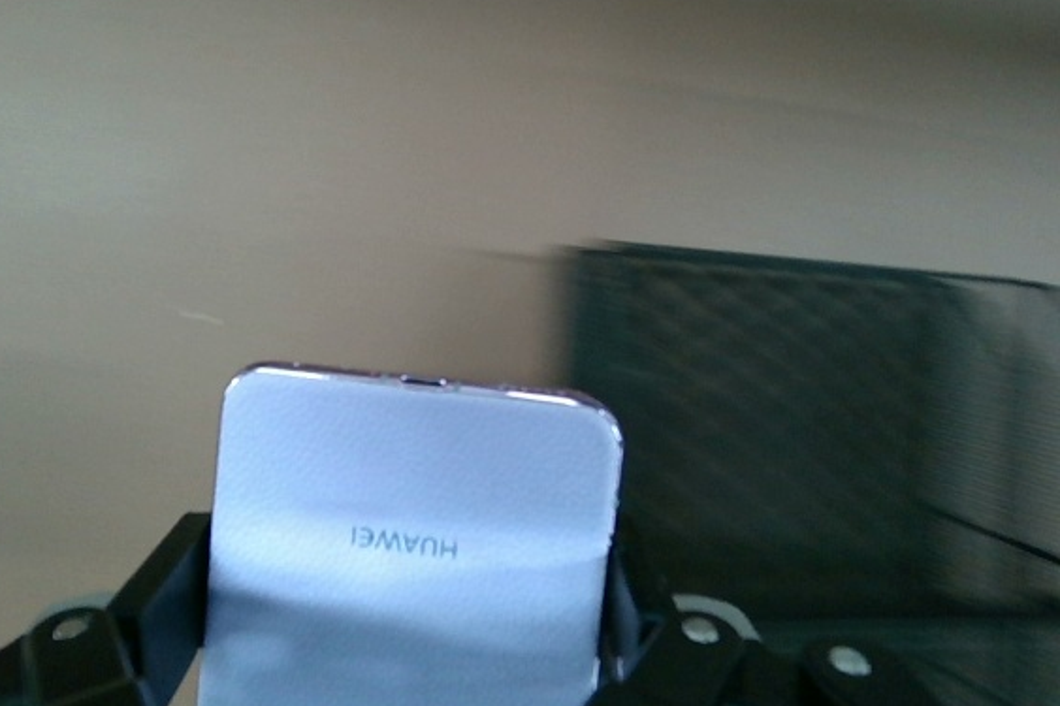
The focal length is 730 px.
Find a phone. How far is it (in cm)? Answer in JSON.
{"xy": [413, 528], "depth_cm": 13.4}
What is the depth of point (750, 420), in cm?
41.0
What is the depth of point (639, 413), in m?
0.399
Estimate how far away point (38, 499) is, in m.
0.352
